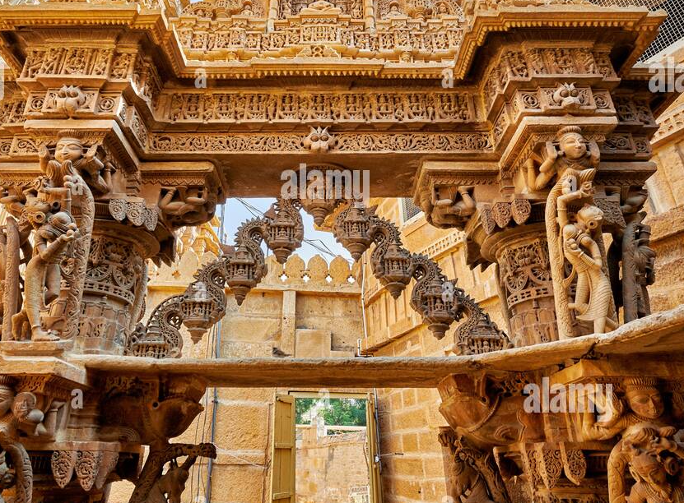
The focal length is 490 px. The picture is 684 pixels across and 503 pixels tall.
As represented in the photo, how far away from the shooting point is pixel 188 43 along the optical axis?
16.0 ft

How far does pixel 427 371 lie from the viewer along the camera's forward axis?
3129mm

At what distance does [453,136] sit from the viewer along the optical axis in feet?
14.0

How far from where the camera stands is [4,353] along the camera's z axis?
9.83 ft

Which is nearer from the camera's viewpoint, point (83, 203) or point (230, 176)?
point (83, 203)

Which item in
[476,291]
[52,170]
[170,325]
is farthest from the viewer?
[476,291]

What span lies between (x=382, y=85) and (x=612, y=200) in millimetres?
2108

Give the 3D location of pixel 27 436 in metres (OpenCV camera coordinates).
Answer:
(-1.94, 1.14, 3.00)

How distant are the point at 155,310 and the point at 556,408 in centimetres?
298

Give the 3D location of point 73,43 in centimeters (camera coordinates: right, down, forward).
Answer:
(-219, -170, 380)

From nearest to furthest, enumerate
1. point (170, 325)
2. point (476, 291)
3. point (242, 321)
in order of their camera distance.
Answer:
point (170, 325)
point (476, 291)
point (242, 321)

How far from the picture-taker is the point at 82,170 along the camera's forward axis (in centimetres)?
348

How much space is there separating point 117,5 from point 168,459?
3.63 m

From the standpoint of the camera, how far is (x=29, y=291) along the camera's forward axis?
3.13 metres

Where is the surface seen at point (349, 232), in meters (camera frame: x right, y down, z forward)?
(0.05, -0.17, 4.01)

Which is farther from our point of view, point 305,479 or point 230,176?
point 305,479

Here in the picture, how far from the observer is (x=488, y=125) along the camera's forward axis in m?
4.24

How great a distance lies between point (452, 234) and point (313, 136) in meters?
3.89

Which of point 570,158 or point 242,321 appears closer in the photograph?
point 570,158

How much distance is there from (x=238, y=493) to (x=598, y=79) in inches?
326

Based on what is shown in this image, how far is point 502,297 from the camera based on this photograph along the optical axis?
4258 mm

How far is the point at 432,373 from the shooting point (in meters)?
3.20

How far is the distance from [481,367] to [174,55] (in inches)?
138
